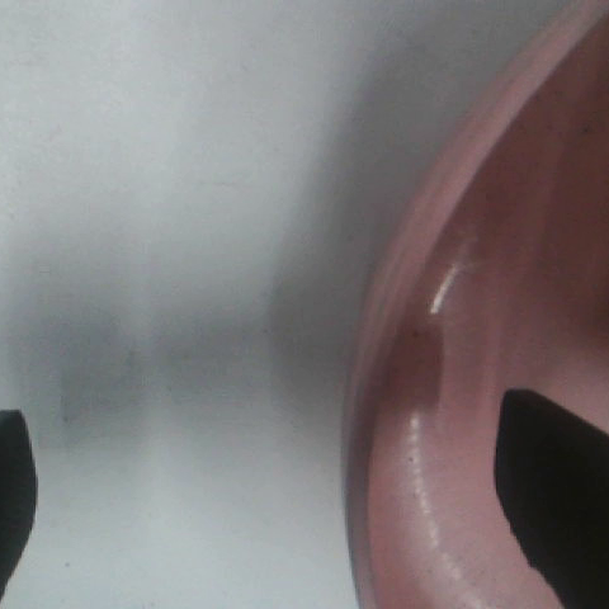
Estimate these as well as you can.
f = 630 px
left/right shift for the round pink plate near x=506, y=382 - Right 5 cm.
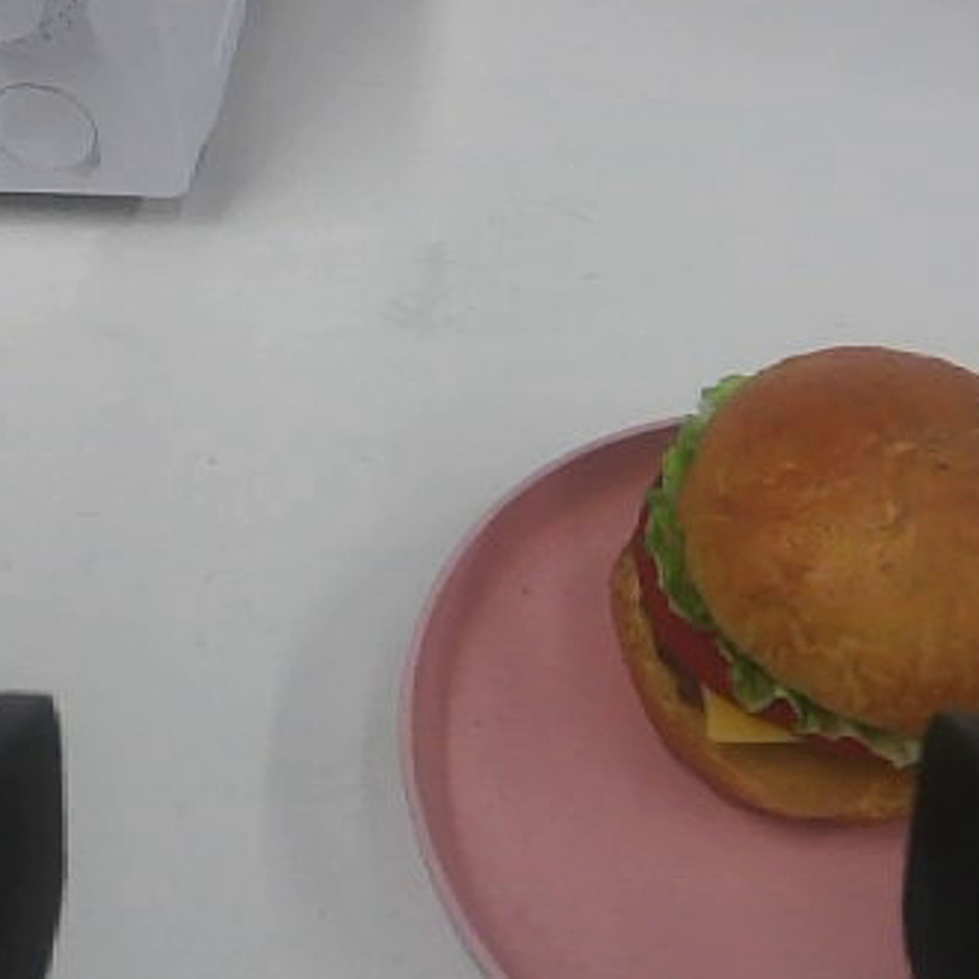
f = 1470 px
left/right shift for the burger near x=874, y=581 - Right 8 cm.
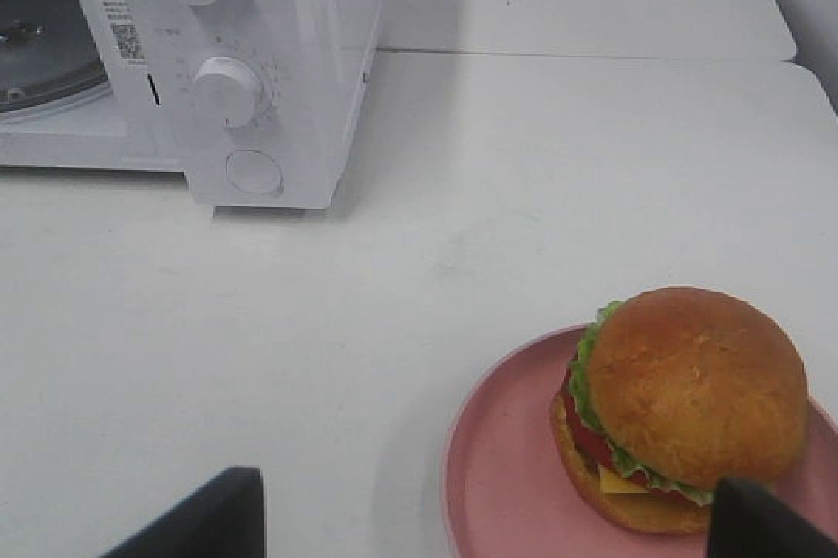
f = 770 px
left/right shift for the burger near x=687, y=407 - Right 8 cm.
